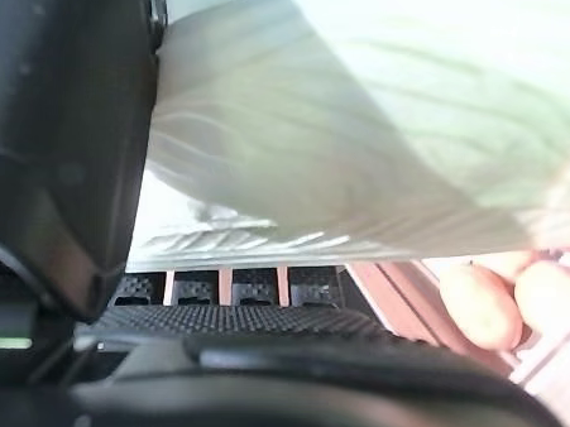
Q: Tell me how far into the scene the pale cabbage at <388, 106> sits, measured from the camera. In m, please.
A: 0.094
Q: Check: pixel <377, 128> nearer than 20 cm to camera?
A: Yep.
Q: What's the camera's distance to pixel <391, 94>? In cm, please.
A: 9.4
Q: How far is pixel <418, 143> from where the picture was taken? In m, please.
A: 0.096
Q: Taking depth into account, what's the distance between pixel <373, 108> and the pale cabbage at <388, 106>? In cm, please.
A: 0.3
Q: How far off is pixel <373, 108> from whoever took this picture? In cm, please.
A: 9.4
